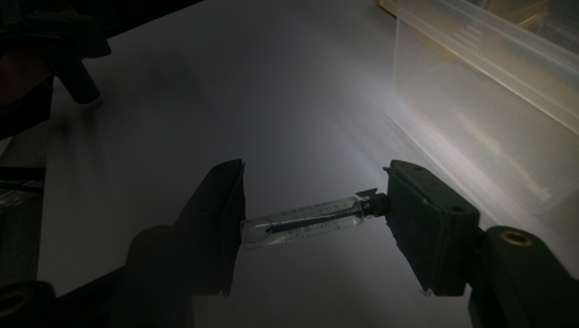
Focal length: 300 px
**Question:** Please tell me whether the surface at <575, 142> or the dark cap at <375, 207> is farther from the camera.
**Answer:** surface at <575, 142>

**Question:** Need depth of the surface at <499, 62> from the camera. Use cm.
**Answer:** 10.9

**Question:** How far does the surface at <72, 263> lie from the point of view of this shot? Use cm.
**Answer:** 20.6

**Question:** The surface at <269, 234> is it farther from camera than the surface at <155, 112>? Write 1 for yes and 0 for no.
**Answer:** 0

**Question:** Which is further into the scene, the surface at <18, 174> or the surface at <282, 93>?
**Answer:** surface at <18, 174>

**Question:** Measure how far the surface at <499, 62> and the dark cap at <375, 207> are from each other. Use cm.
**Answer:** 7.4

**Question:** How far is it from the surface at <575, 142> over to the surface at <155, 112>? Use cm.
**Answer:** 32.3

